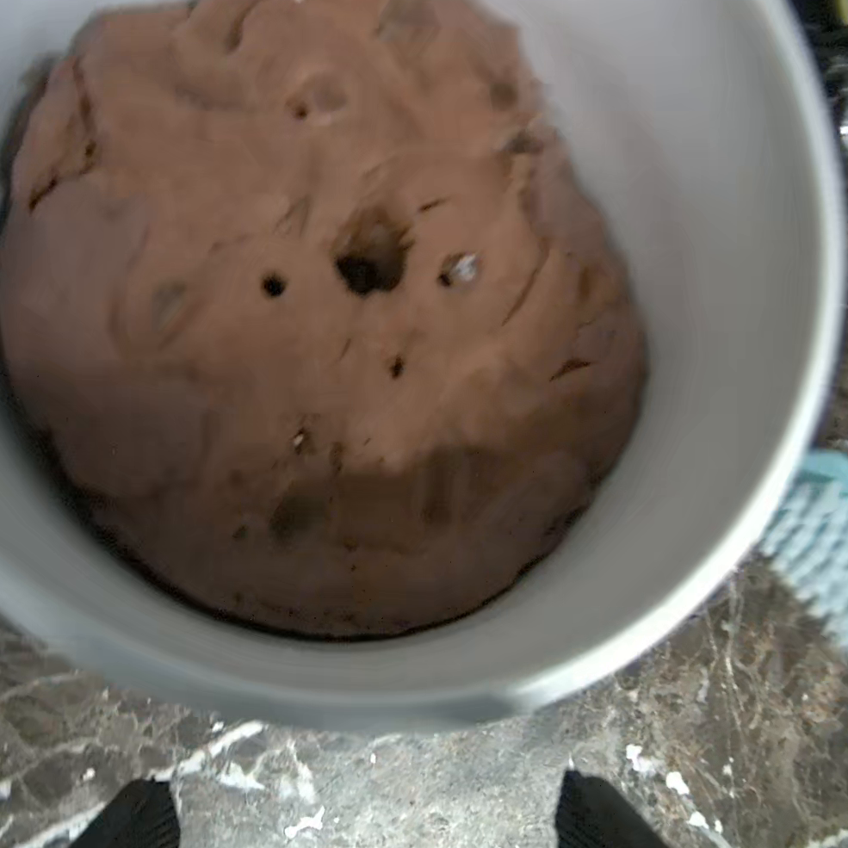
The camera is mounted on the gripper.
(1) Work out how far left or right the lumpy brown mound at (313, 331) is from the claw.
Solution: left by 1.3 centimeters
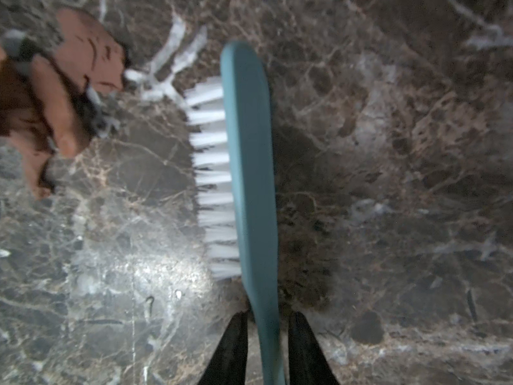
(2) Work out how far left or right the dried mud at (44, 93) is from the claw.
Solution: left by 8.6 centimeters
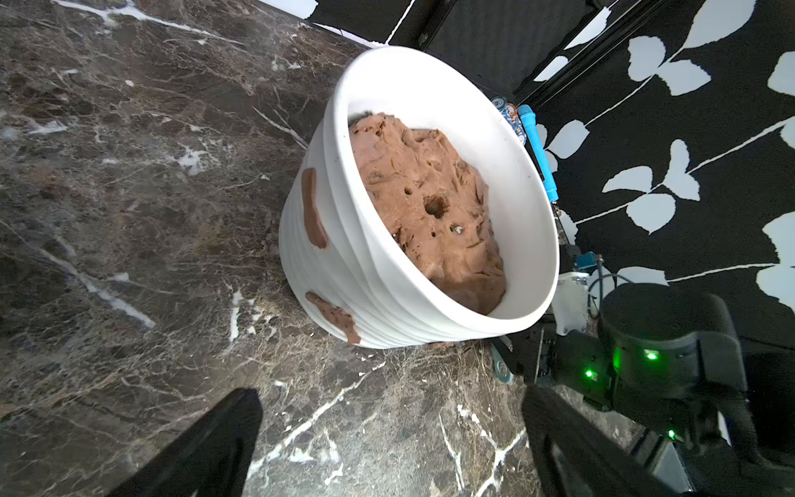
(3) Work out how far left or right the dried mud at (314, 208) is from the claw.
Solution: left by 4.3 centimeters
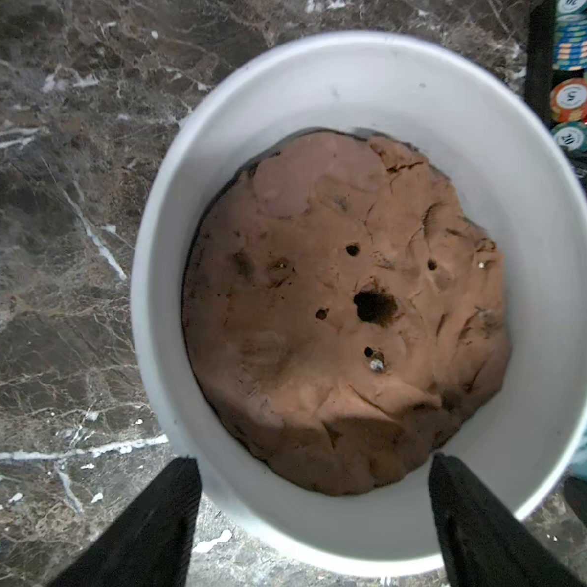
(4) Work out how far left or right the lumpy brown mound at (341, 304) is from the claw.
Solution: right by 1.3 centimeters
